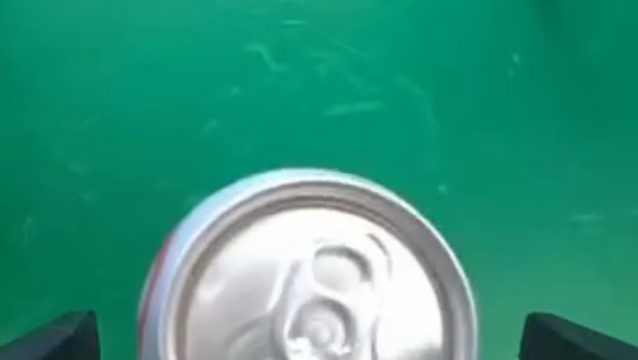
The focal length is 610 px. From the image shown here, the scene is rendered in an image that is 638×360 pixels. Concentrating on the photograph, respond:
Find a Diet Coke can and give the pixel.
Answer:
[308, 334]

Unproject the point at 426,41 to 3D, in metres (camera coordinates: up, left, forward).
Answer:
(0.055, -0.042, 0.256)

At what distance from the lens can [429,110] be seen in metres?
0.25

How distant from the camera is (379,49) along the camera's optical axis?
0.25 meters

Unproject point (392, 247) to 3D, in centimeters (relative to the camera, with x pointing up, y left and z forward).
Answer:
(-1.3, -1.3, 11.4)

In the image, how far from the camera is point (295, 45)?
0.813ft

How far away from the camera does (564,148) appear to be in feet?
0.83

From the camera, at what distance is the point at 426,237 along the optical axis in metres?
0.12

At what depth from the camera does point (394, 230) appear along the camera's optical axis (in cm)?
11.5

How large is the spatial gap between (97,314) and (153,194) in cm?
4.9

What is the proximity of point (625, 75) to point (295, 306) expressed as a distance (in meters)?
0.21

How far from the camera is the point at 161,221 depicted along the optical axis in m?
0.22

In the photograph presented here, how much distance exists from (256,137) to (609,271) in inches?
5.74

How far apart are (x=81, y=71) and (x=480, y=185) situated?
0.534 ft

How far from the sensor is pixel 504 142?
0.819ft
